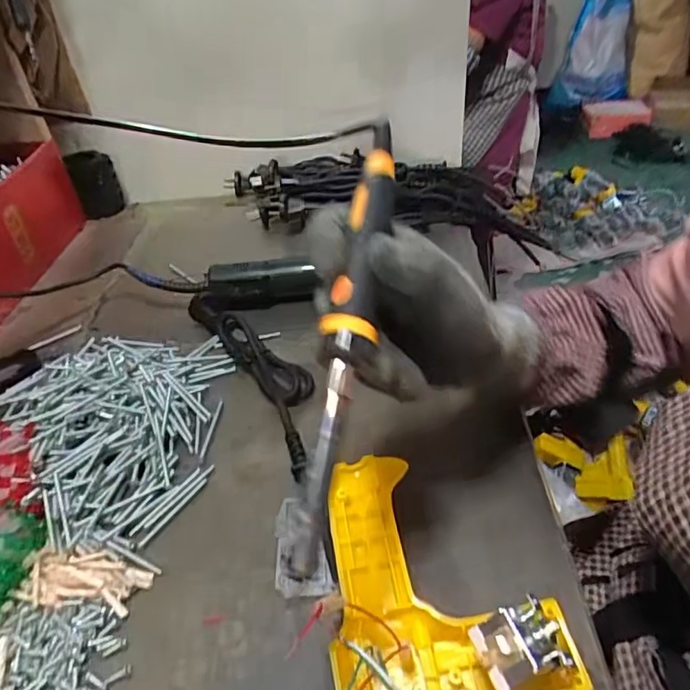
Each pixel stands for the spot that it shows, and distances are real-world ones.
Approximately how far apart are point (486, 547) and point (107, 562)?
0.780 feet

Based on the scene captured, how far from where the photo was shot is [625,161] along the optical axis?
7.706ft

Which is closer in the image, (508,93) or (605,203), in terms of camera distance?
(508,93)

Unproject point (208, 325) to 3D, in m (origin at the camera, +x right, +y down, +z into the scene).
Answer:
(-0.130, -0.018, 0.522)

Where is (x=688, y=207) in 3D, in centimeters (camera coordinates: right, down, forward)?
(124.5, -49.8, 197.1)

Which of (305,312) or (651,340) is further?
(305,312)

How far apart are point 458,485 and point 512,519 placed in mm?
41

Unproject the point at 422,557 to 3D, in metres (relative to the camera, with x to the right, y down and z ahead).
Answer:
(0.048, 0.132, 0.338)

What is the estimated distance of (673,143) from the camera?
237.9 cm

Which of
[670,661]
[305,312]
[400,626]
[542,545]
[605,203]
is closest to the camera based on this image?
[400,626]

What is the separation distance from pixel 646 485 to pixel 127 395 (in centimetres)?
37.2

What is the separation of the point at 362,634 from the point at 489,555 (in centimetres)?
9.7

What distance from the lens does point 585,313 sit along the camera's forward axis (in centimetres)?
35.4

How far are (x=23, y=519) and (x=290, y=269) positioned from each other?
1.018ft

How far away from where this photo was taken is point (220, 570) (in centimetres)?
34.3

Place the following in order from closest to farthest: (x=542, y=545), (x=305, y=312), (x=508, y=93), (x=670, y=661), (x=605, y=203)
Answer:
(x=542, y=545) < (x=670, y=661) < (x=305, y=312) < (x=508, y=93) < (x=605, y=203)

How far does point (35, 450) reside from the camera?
0.401 metres

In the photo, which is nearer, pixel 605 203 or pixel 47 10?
pixel 47 10

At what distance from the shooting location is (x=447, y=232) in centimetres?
64.3

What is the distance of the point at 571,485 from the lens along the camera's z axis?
1.147 meters

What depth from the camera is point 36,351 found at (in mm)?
524

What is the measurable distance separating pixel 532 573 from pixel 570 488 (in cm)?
91.9

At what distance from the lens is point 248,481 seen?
394 mm
